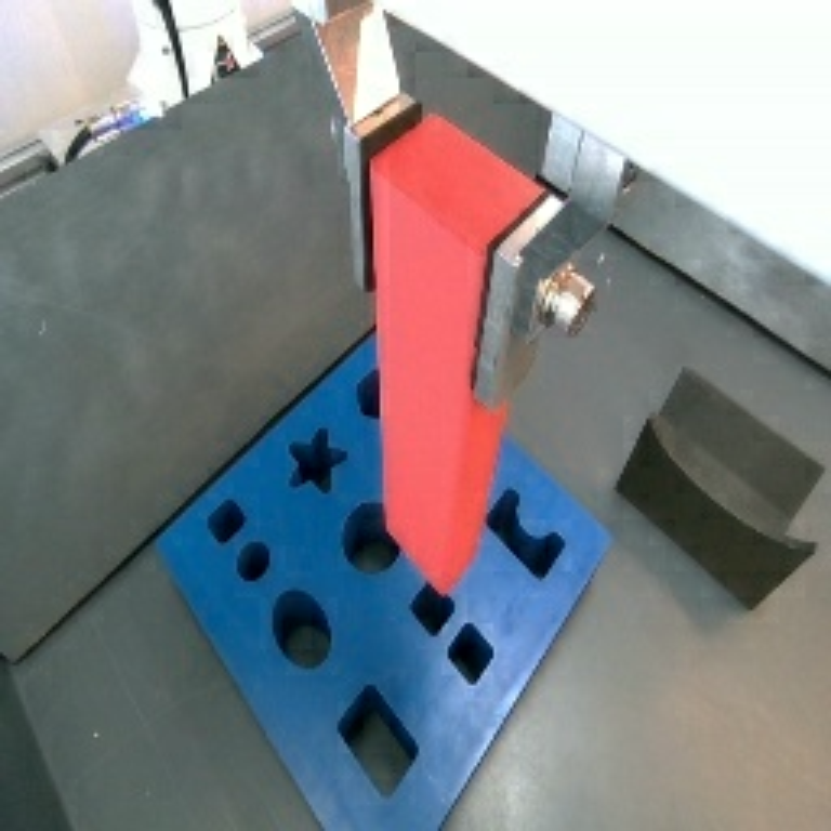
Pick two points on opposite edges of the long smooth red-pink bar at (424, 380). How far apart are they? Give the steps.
Real size ≈ 14.0 cm
Endpoints: (399, 543), (462, 135)
Apparent size = √((462 - 399)² + (543 - 135)²) = 413 px
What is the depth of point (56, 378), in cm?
36.4
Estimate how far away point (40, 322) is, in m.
0.36
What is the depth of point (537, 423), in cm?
46.3
